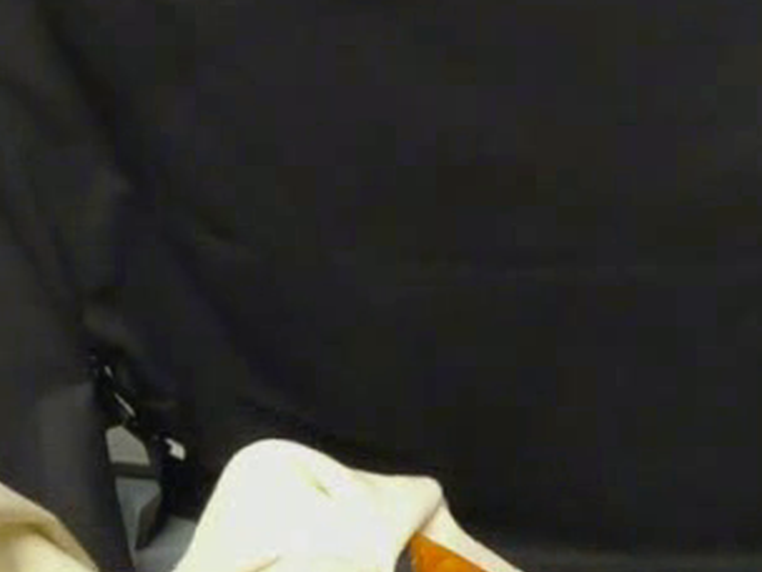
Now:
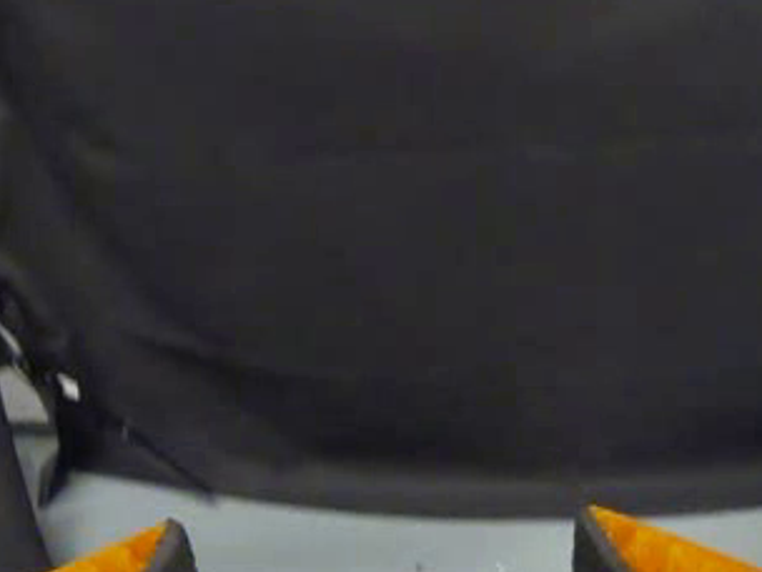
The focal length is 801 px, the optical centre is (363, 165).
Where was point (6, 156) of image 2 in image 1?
[125, 231]
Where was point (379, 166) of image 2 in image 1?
[493, 271]
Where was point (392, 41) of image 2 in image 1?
[510, 153]
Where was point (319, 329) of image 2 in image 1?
[425, 415]
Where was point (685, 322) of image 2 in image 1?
out of view
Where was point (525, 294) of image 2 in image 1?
[628, 394]
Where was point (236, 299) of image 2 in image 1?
[346, 382]
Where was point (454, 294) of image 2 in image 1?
[559, 391]
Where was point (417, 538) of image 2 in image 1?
out of view
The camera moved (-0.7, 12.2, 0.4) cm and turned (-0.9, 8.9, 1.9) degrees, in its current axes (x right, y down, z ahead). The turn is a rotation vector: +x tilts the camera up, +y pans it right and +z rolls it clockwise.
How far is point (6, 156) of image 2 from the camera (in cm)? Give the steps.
Match in image 1: (125, 231)
Lens distortion: too large to triangulate
Depth by eye ~ 106.7 cm
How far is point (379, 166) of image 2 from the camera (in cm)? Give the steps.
Match in image 1: (493, 271)
Lens distortion: too large to triangulate
Depth by eye ~ 92.8 cm
